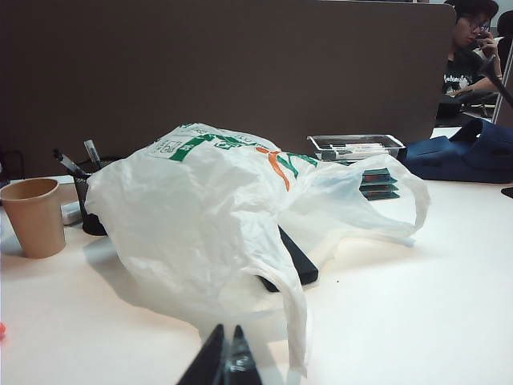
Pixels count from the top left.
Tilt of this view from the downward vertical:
66 deg
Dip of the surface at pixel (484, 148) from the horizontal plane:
79 deg
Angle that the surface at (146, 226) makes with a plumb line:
25 deg
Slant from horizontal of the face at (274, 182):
36 deg
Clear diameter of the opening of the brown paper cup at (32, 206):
3 inches
